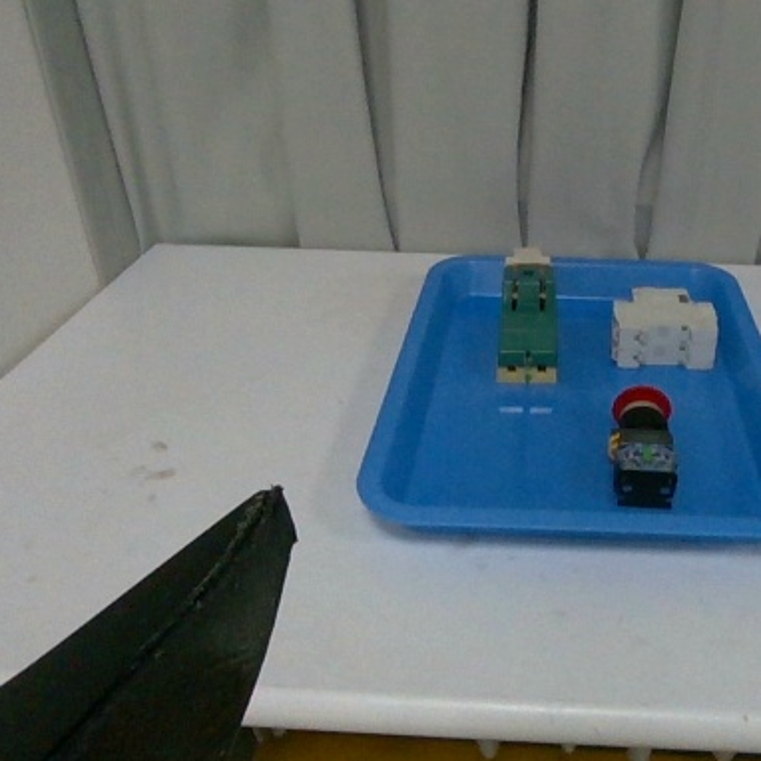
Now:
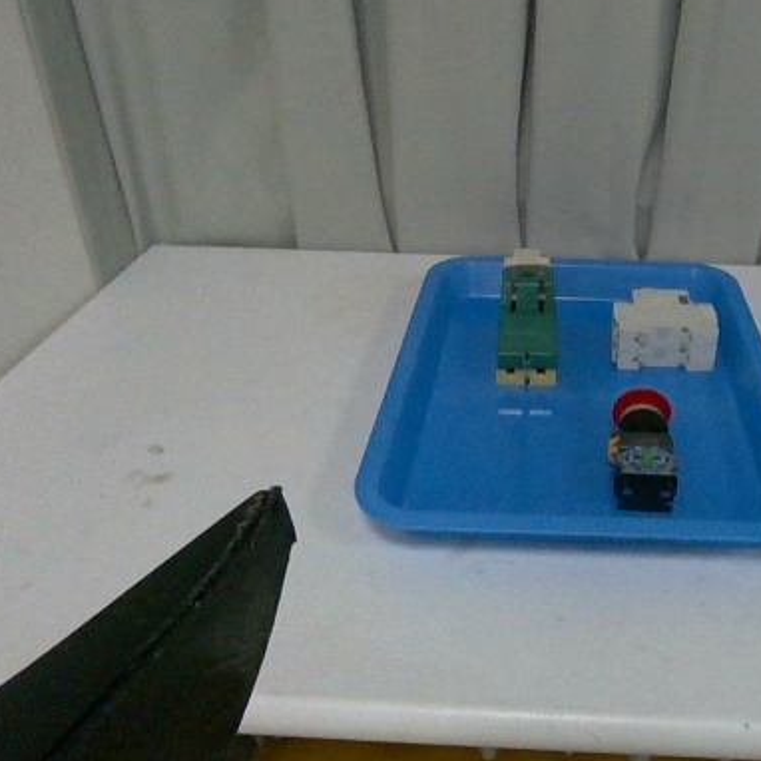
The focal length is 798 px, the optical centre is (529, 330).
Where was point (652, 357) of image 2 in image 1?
[652, 355]
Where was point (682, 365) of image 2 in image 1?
[681, 363]
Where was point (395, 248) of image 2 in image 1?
[396, 247]
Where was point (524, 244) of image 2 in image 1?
[525, 243]
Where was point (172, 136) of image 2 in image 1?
[175, 135]
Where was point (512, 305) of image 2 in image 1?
[513, 304]
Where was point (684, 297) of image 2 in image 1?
[683, 296]
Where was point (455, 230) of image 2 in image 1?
[456, 228]
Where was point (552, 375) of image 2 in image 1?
[553, 373]
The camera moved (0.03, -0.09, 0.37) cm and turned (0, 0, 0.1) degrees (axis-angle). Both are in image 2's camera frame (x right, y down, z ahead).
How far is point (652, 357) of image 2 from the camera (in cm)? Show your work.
Same point in image 1: (652, 355)
Lens distortion: small
Corrected for the turn = (652, 355) rotated by (0, 0, -0.1) degrees = (652, 355)
Disparity in y = 355 - 357 = -2 px, too small to triangulate
Depth ≈ 58.8 cm
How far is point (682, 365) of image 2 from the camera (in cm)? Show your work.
Same point in image 1: (681, 363)
Lens distortion: small
Corrected for the turn = (681, 363) rotated by (0, 0, -0.1) degrees = (681, 363)
Disparity in y = 363 - 365 = -2 px, too small to triangulate
Depth ≈ 59.3 cm
